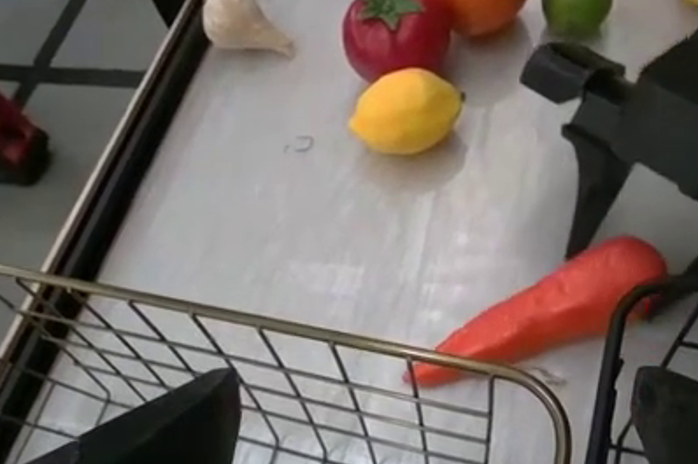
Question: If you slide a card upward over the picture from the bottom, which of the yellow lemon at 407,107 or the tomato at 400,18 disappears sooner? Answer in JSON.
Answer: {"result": "the yellow lemon"}

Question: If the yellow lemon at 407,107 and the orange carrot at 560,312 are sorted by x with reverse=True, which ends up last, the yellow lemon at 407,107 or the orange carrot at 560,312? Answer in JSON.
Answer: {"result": "the yellow lemon"}

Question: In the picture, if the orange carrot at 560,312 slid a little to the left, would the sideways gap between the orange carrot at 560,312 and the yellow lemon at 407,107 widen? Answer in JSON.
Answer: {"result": "no"}

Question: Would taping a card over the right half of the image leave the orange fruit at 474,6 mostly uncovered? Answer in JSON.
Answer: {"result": "no"}

